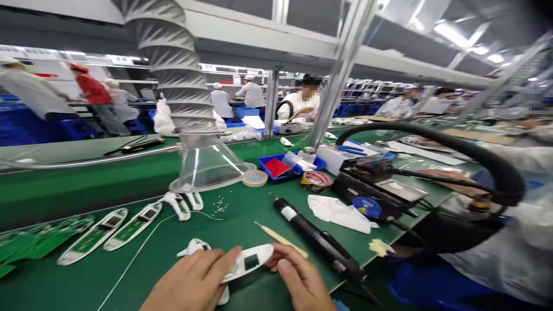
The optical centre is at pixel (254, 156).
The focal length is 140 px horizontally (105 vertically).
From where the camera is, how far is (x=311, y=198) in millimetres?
370

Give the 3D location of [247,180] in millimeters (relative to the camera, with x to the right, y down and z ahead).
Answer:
(-24, 104, 434)

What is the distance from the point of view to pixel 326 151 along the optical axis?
1.606 ft

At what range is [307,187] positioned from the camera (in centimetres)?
40.9

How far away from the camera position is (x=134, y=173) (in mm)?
420

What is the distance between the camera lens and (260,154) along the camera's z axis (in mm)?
923

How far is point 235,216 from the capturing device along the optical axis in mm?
324

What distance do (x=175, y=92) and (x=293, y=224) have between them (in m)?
0.402

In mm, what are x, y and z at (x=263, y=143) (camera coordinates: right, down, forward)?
(55, -109, 882)

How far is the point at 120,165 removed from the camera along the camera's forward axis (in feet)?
1.391

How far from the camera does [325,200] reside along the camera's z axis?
36.3 cm

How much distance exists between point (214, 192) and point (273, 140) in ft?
2.209

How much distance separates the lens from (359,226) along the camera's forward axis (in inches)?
11.91

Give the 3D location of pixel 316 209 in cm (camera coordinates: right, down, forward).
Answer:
(15.6, 18.2, 34.3)
